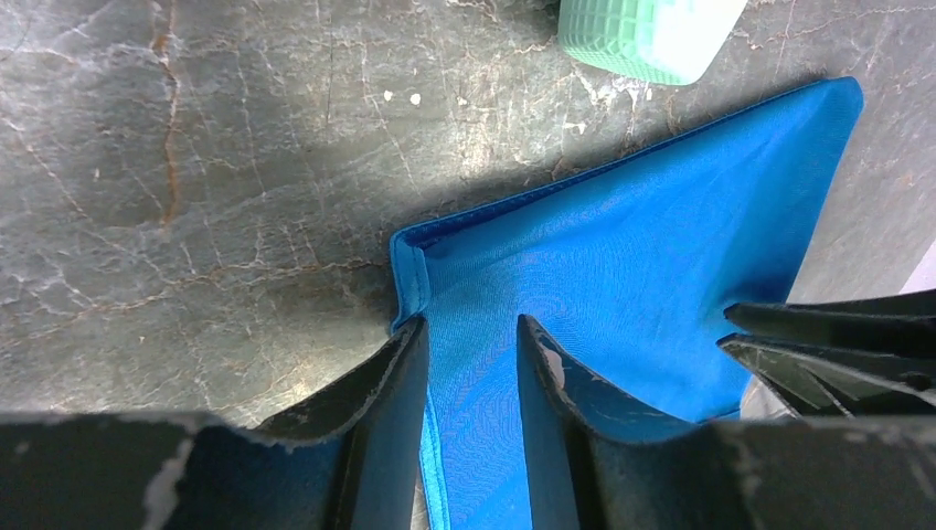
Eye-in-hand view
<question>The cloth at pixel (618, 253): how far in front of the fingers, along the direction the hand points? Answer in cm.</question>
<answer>That'd be 4.6 cm.</answer>
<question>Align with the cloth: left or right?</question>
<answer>My answer: right.</answer>
